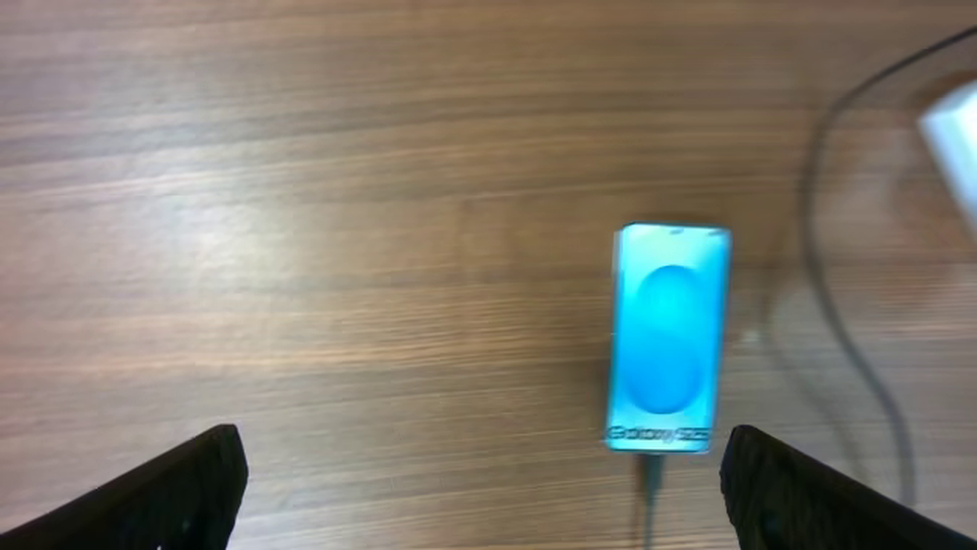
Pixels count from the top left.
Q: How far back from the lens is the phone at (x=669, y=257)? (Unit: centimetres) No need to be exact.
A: approx. 30 centimetres
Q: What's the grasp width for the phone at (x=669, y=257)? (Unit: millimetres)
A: approx. 69 millimetres
